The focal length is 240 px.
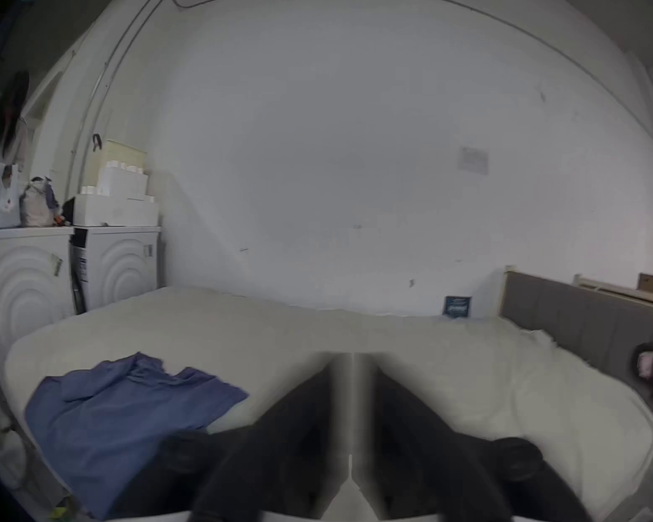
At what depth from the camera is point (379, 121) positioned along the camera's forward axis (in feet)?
4.014

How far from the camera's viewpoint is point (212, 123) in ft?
4.334

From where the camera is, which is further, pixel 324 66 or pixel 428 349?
pixel 324 66

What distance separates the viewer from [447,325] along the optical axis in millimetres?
1059

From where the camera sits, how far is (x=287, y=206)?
4.336 feet

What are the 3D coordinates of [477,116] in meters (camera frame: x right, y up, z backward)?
(0.958, 0.953, -1.140)

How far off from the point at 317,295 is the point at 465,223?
0.969m

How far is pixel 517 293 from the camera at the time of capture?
3.297ft

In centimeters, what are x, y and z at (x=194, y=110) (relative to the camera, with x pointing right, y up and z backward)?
(-98.2, 105.4, -132.4)

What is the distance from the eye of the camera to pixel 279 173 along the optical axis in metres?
1.310

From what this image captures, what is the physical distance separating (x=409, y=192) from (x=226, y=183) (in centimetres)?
110.0

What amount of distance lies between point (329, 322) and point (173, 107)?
1902mm

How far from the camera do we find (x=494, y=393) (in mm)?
476

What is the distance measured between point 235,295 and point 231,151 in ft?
2.887

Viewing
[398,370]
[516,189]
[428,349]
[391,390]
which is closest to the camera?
[391,390]

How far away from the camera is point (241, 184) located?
133.8cm

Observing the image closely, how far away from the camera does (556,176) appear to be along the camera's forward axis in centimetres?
110.1

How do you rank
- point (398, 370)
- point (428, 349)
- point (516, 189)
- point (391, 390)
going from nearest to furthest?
point (391, 390), point (398, 370), point (428, 349), point (516, 189)

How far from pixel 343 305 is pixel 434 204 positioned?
0.783 metres

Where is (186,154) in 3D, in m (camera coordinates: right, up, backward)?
(-0.979, 0.708, -1.358)

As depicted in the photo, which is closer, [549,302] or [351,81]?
[549,302]

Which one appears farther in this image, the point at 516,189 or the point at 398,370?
the point at 516,189

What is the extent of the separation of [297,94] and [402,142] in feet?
2.401
